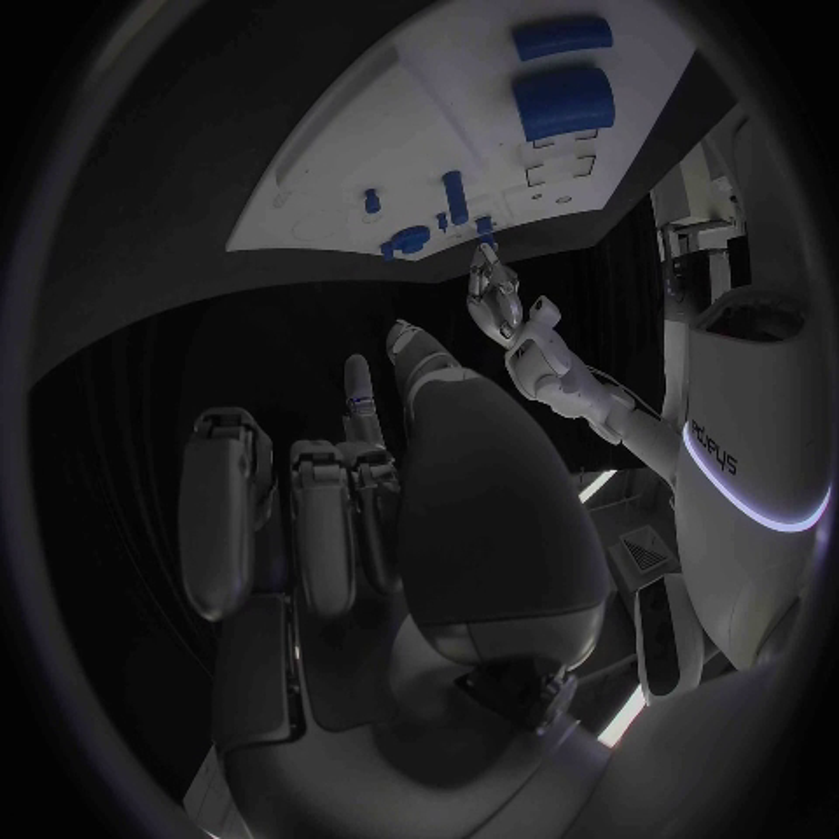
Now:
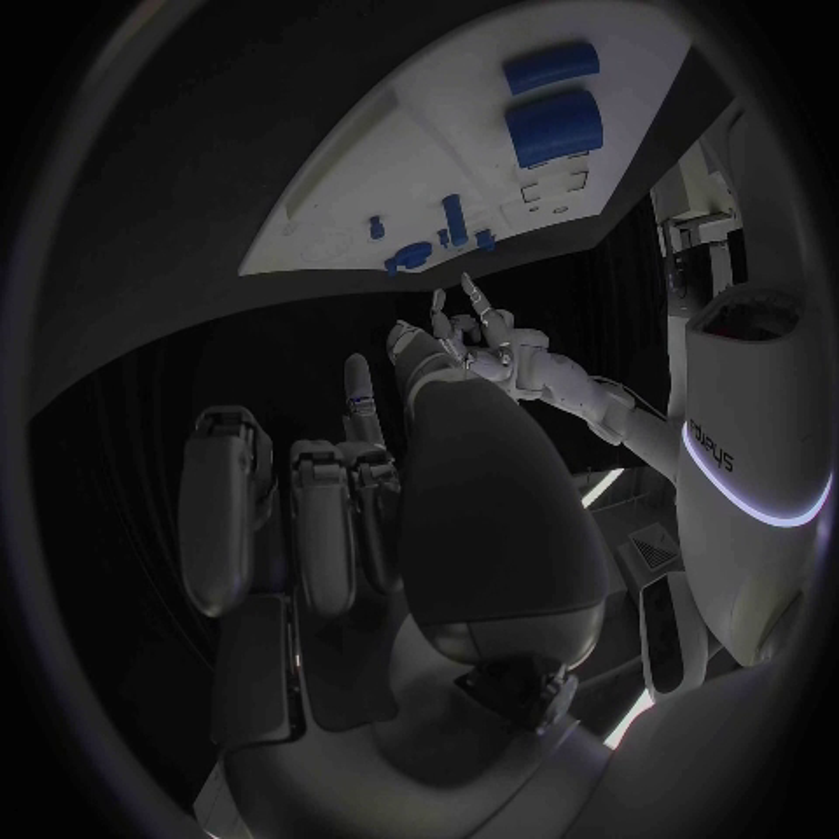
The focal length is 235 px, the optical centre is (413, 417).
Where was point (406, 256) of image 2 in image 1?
[403, 240]
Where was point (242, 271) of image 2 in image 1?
[230, 246]
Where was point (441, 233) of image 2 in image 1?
[440, 217]
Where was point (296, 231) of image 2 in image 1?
[287, 203]
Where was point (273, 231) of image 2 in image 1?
[263, 201]
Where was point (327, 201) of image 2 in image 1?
[320, 168]
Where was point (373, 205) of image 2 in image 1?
[369, 176]
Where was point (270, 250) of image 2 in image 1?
[259, 223]
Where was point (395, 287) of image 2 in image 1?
[392, 275]
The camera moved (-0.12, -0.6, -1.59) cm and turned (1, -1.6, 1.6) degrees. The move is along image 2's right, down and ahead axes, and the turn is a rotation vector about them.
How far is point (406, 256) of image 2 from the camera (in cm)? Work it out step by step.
In image 1: (403, 240)
Lens distortion: too large to triangulate
Depth by eye: about 32.7 cm
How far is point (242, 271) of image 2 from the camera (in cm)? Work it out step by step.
In image 1: (230, 246)
Lens distortion: too large to triangulate
Depth by eye: about 19.7 cm
